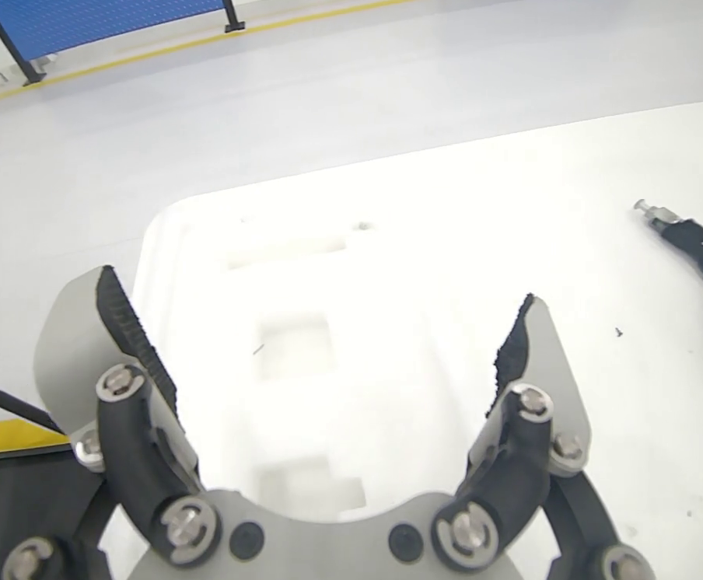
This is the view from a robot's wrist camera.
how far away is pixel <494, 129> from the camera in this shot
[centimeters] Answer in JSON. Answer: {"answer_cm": 146.6}
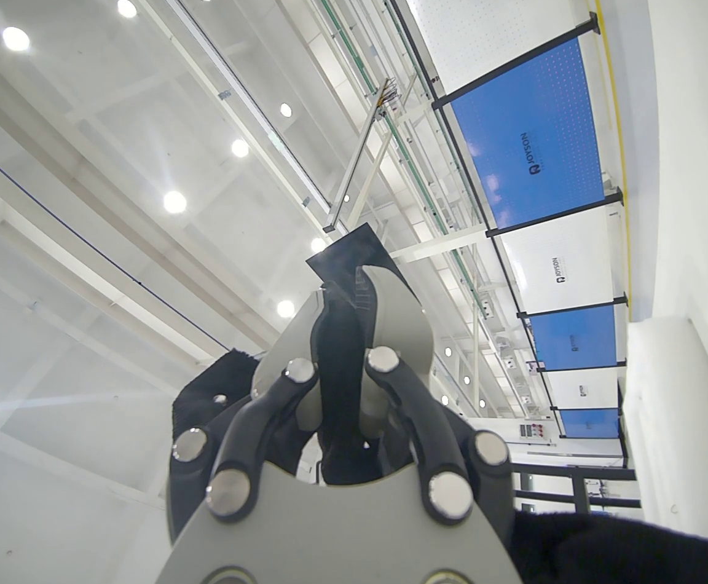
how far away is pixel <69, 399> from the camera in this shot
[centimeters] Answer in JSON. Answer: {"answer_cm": 241.7}
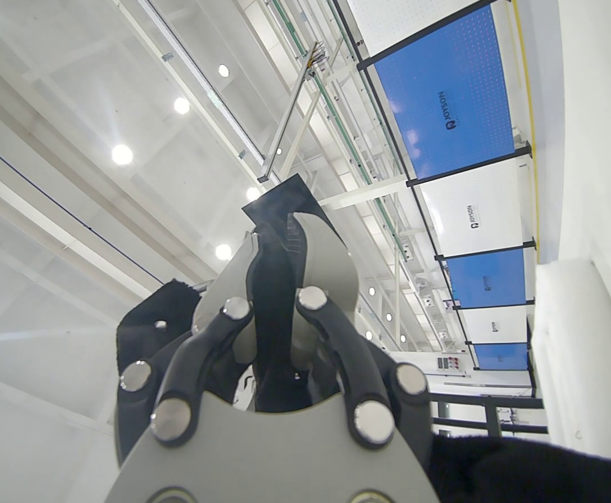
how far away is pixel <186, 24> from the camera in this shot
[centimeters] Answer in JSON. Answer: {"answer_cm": 345.7}
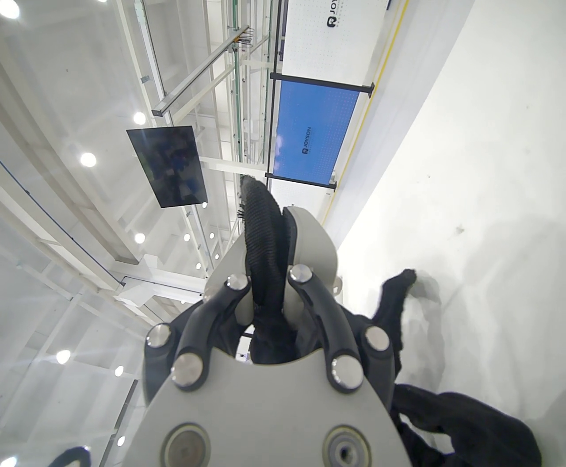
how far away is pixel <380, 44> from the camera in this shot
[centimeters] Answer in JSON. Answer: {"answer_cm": 207.2}
